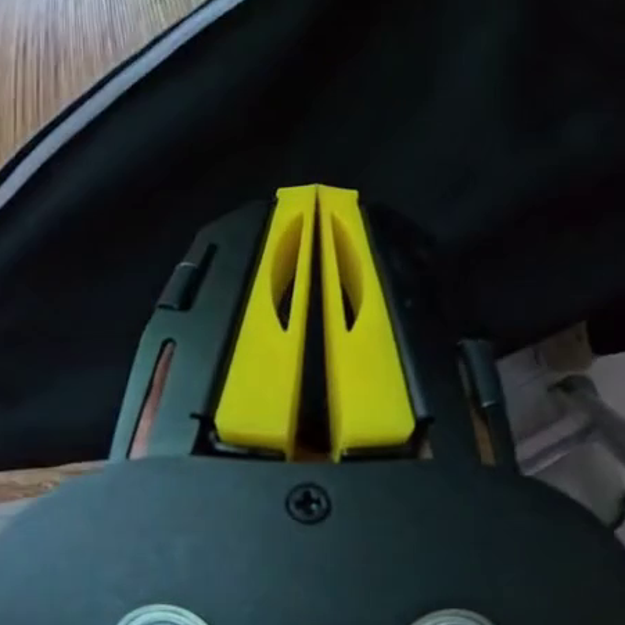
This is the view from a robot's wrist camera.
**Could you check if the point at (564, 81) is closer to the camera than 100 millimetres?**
No.

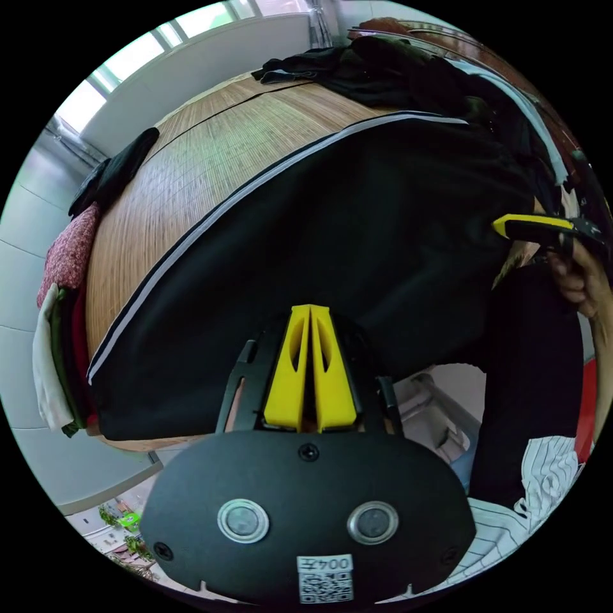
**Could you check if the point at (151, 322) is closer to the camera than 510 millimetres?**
Yes.

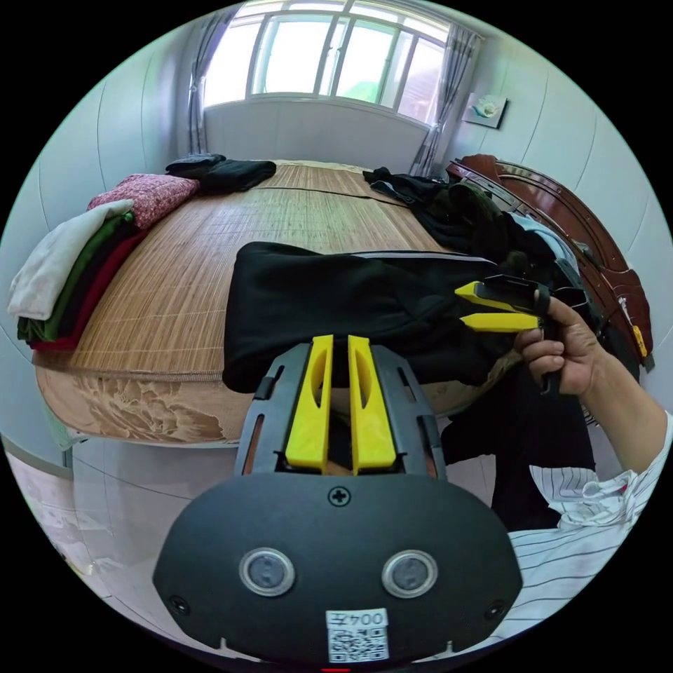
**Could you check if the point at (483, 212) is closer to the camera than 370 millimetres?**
No.

